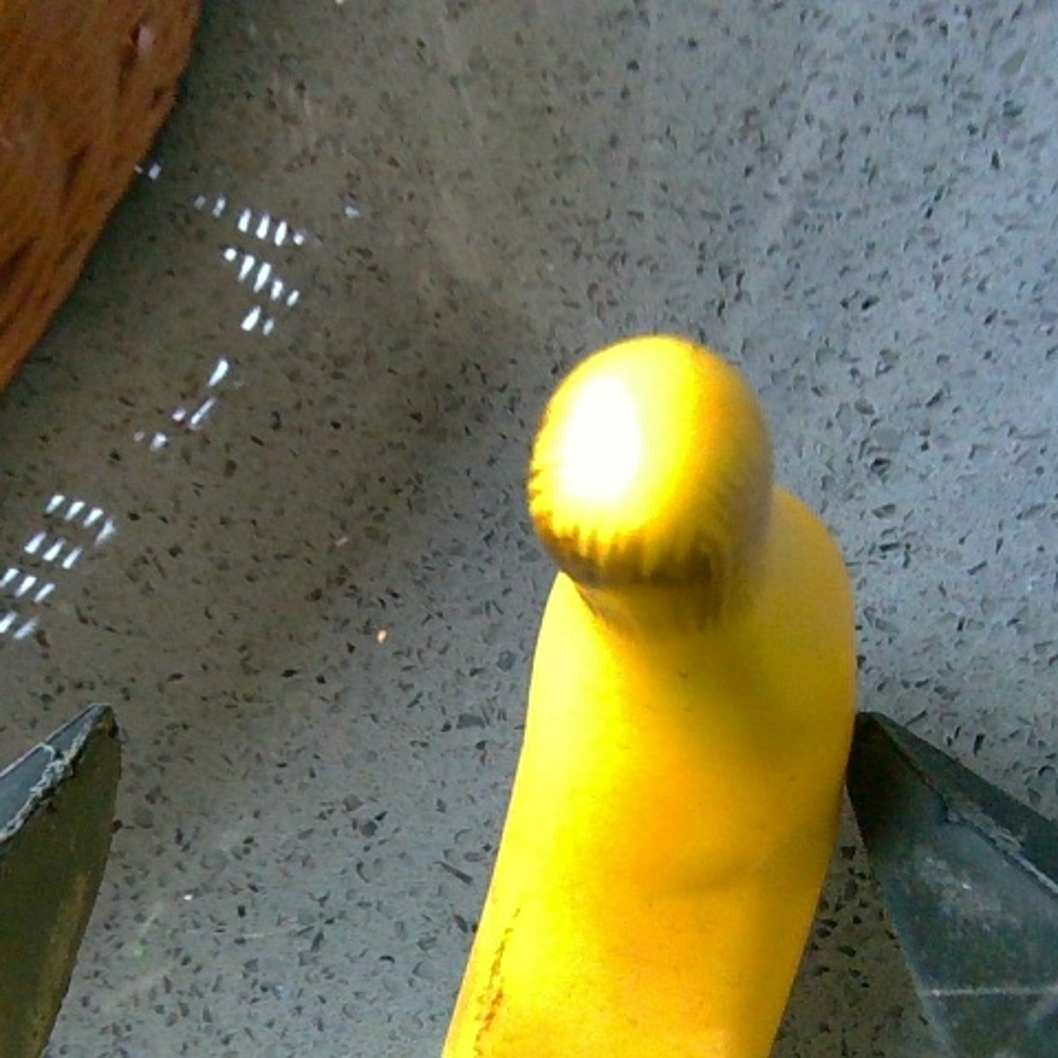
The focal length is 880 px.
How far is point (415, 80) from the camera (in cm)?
16.3
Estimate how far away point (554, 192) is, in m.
0.153
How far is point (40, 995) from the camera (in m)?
0.082
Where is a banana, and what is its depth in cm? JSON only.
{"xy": [677, 750], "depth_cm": 7.9}
